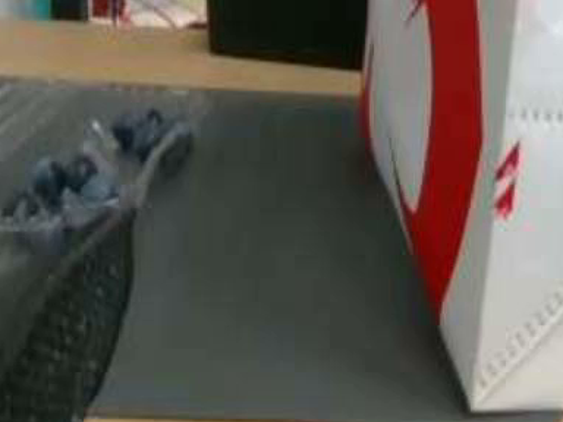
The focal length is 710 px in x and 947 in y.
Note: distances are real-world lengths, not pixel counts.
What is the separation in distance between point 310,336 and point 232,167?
0.190m

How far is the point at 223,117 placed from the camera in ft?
1.945

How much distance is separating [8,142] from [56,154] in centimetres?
4.1

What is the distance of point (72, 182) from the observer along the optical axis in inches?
17.43

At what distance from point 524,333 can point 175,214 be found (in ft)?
0.781

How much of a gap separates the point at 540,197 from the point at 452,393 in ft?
0.261

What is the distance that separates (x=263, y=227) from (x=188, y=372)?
12.7cm

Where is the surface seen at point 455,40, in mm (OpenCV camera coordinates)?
(72, -53, 287)

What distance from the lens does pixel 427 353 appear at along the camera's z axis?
32.5 centimetres

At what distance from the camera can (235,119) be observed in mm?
594

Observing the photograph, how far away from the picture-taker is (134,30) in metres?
0.847

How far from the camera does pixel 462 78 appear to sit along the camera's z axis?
282 millimetres

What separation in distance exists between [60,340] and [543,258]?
21.2 cm

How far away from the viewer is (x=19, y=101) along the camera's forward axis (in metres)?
0.612

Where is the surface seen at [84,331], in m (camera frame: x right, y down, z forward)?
(-0.027, 0.013, 0.104)

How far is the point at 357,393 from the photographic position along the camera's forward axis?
0.994 ft

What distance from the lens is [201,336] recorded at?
34.0cm

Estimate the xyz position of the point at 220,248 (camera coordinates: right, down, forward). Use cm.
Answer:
(-3.3, 1.6, 41.1)
